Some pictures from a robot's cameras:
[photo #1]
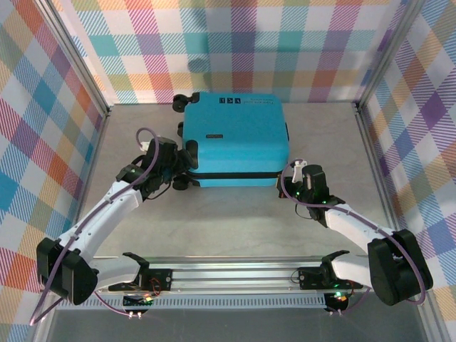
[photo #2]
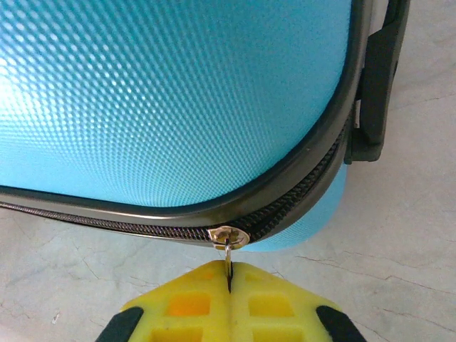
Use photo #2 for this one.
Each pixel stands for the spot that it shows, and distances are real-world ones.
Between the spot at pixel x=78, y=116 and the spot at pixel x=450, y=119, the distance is 8 in.
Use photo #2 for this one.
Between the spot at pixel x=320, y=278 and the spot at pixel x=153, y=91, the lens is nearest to the spot at pixel x=153, y=91.
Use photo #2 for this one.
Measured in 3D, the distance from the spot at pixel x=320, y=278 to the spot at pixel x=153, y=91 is 6 in.
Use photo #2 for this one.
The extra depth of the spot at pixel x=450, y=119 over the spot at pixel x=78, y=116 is 4 in.
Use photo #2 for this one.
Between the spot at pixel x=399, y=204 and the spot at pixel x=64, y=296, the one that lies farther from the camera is the spot at pixel x=64, y=296.
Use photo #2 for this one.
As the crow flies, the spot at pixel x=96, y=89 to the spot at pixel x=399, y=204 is 6 in.
